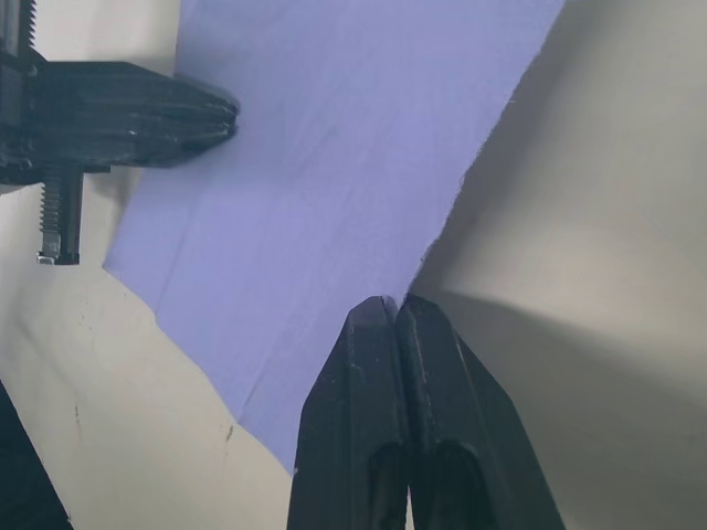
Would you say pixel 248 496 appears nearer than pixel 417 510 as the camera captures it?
No

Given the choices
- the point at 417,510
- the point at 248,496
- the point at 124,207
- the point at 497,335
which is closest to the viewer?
the point at 417,510

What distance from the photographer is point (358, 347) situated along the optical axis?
0.232 feet

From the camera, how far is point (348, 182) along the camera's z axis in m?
0.11

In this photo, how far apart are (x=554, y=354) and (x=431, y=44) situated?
6.8 cm

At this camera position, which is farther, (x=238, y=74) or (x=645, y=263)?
(x=238, y=74)

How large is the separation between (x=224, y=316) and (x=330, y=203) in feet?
0.17

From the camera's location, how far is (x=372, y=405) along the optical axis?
0.06 m

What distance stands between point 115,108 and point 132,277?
0.240 ft

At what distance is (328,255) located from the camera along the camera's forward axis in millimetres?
108

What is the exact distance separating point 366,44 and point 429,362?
76mm

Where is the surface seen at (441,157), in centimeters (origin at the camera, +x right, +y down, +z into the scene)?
(1.9, -2.3, 9.4)

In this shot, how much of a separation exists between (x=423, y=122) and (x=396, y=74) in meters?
0.01

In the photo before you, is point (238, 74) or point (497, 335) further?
point (238, 74)

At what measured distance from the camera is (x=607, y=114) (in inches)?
3.03

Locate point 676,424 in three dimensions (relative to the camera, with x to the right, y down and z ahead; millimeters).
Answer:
(54, 27, 71)

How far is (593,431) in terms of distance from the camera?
0.08 metres

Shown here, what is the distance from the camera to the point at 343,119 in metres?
0.11

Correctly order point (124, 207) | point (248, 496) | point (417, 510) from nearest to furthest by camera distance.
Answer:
point (417, 510) < point (248, 496) < point (124, 207)

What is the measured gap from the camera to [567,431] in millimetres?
80

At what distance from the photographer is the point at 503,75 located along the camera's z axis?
0.08 metres

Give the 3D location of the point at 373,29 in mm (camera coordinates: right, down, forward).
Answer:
(5, -55, 100)

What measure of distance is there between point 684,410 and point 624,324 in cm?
1.6
